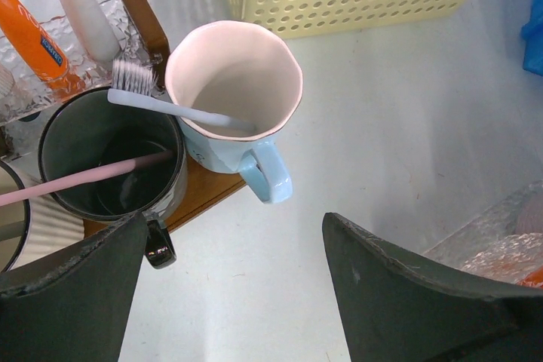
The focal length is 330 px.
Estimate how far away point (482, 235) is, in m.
0.330
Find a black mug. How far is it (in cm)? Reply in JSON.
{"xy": [99, 132], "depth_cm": 25.4}
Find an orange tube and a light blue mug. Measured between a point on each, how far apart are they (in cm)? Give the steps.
Orange tube: at (40, 52), depth: about 23.6 cm
Light blue mug: at (233, 71), depth: about 23.8 cm
Gap in the image plane: about 14.3 cm
Depth gap = 23.8 - 23.6 = 0.2 cm
Straight-line distance = sqrt(gap in the image plane^2 + depth gap^2) = sqrt(14.3^2 + 0.2^2) = 14.3 cm
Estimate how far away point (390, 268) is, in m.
0.084
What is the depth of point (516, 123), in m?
0.366
